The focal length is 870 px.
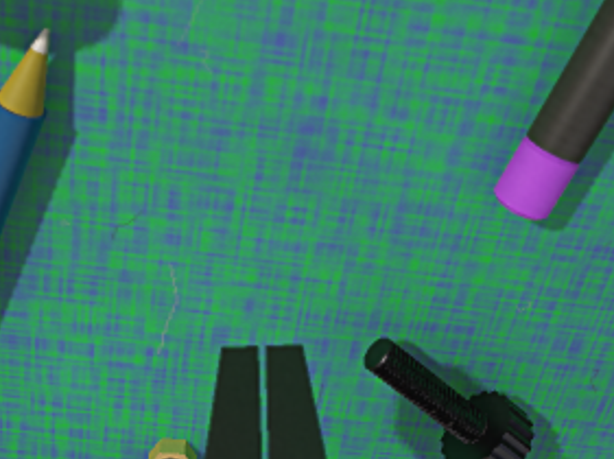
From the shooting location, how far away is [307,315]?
182 mm

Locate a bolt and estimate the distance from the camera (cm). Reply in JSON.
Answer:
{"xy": [475, 427], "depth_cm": 18.3}

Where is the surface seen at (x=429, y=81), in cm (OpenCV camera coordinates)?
(2.2, -2.6, 15.8)

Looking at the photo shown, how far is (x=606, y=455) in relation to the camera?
8.10 inches

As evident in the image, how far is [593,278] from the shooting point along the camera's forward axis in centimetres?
18.1

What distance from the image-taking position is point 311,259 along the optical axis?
175 mm

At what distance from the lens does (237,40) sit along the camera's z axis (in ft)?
0.50

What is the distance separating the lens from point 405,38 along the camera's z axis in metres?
0.15

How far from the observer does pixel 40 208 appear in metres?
0.17

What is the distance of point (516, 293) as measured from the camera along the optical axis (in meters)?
0.18

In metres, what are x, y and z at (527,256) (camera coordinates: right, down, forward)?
(0.045, 0.006, 0.178)
